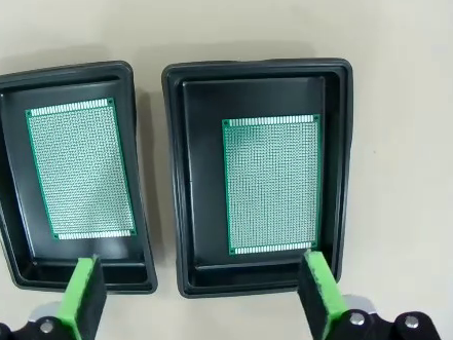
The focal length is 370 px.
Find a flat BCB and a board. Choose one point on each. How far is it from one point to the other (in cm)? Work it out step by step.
Flat BCB: pixel (80, 170), depth ~ 29.9 cm
Board: pixel (272, 183), depth ~ 30.3 cm
Difference across the image ~ 16.1 cm
Depth difference = 30.3 - 29.9 = 0.4 cm
Distance = sqrt(difference across the image**2 + depth difference**2) = sqrt(16.1**2 + 0.4**2) = 16.1 cm
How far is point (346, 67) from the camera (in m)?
0.25
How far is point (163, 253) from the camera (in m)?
0.32
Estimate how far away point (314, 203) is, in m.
0.31
